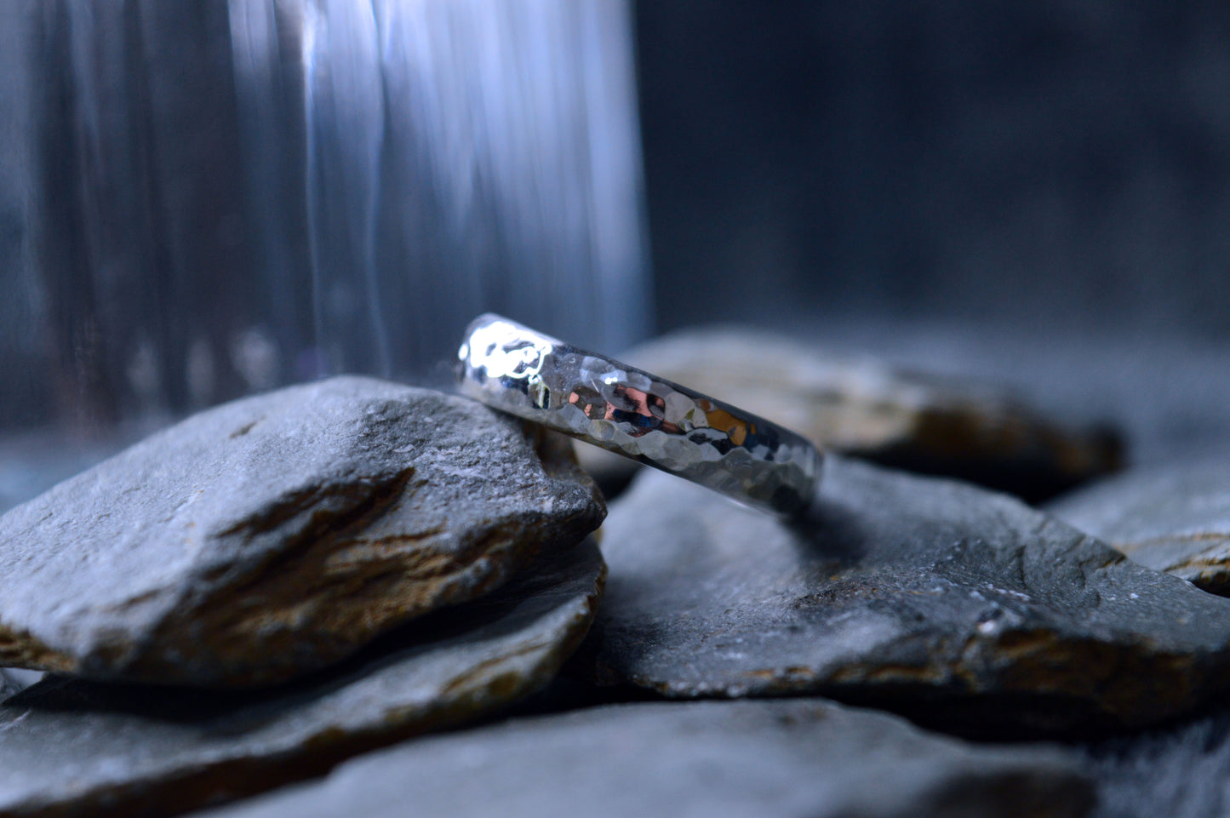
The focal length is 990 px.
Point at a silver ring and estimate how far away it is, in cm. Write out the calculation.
Location: (637, 414)
Edge pixels: (460, 348), (815, 483)
Span in pixels = sqrt((815 - 460)**2 + (483 - 348)**2) = 380 px
Real span ~ 1.9 cm
Distance = focal length * real span / span in pixels = 990 * 1.9 / 380 = 5.0 cm
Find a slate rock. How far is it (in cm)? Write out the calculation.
Location: (878, 412)
Edge pixels: (622, 357), (1121, 460)
Span in pixels = sqrt((1121 - 622)**2 + (460 - 357)**2) = 510 px
Real span ~ 4.4 cm
Distance = focal length * real span / span in pixels = 990 * 4.4 / 510 = 8.5 cm
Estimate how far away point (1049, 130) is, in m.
0.104
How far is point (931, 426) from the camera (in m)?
0.082
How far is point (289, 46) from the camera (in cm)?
7.3
